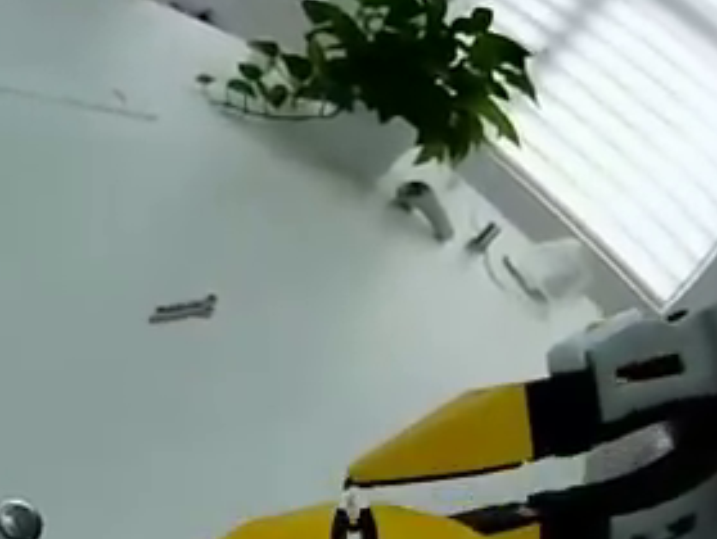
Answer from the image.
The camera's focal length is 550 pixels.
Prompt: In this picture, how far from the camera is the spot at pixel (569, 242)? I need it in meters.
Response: I'd say 1.415m.

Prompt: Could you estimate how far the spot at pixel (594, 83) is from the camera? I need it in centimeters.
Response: 221.4cm or so.

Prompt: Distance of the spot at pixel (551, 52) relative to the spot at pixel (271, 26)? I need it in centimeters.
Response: About 167.8cm, straight-line.

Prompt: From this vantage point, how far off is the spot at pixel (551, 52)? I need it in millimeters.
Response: That's 2296mm.

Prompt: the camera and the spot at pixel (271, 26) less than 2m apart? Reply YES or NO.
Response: NO

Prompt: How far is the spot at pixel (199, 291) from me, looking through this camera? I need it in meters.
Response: About 0.348m.

